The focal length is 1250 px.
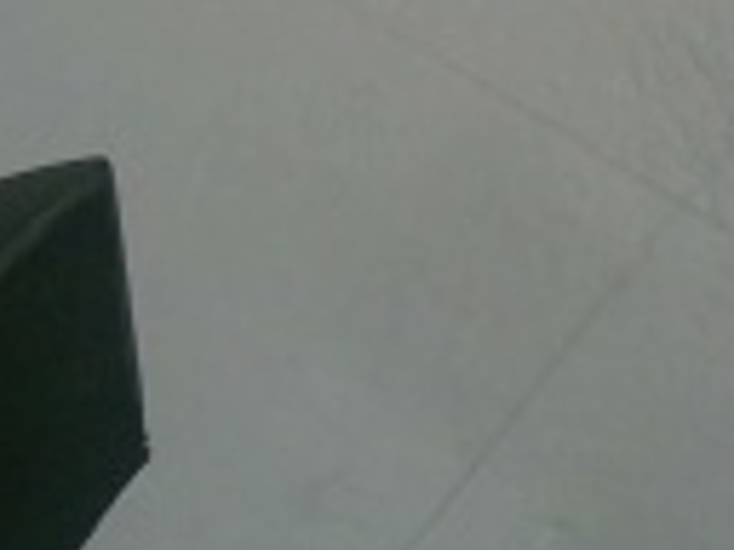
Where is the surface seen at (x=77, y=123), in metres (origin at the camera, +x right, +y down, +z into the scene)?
(-0.054, -0.030, 0.253)

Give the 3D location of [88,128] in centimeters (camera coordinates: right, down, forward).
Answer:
(-5.1, -2.9, 25.2)

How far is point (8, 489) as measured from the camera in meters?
0.081

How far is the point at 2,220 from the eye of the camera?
0.085 meters

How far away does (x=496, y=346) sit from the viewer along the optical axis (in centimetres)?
20.5

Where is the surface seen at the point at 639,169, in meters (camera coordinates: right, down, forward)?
(0.047, -0.018, 0.211)

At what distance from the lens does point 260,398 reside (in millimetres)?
214

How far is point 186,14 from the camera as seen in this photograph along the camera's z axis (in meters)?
0.259

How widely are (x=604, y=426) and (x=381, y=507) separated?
0.118 ft

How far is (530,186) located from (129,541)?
3.33 inches

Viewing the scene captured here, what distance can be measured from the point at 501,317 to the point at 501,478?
0.087ft

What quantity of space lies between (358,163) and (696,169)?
61 millimetres

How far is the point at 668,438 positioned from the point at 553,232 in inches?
1.63

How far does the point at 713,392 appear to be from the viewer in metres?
0.190

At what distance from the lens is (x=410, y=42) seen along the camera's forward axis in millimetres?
238

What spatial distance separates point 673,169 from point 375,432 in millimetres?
66

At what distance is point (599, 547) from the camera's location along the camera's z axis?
0.186m

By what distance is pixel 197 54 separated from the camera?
0.827 feet
